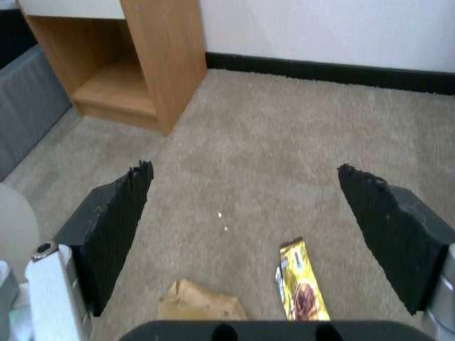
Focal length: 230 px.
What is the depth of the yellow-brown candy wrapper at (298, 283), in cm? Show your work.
True size ≈ 7.2 cm
Endpoints: (278, 290), (316, 278)
Size in the image = √((316 − 278)² + (290 − 278)²) = 40 px
Distance = focal length × true size / size in the image = 230 × 7.2 / 40 = 41.4 cm
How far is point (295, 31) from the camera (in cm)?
73.8
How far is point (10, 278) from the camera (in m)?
0.068
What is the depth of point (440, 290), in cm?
7.3
